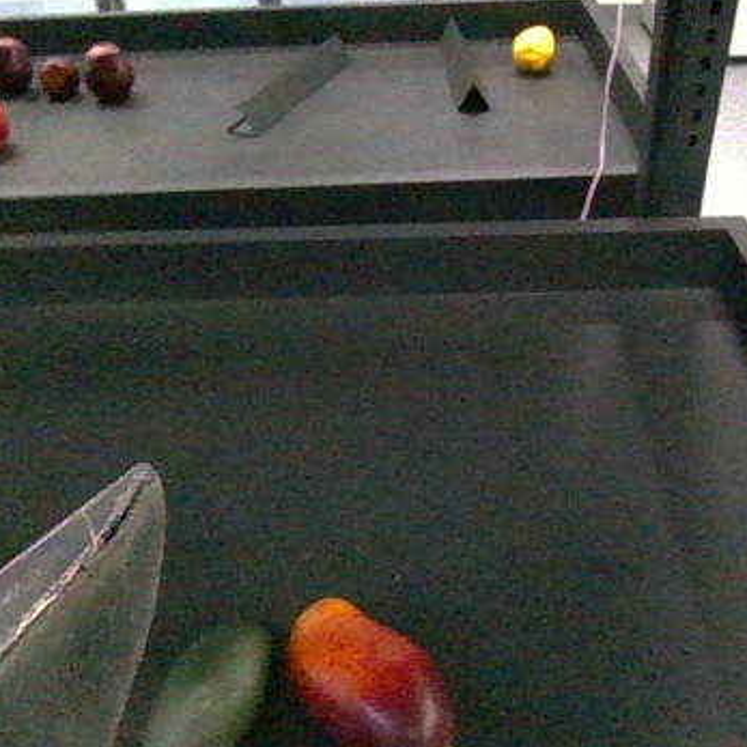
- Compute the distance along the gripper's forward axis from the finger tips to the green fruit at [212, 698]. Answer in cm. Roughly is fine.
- 22 cm
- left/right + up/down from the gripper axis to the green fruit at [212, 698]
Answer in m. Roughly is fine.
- 0.13 m left and 0.34 m down
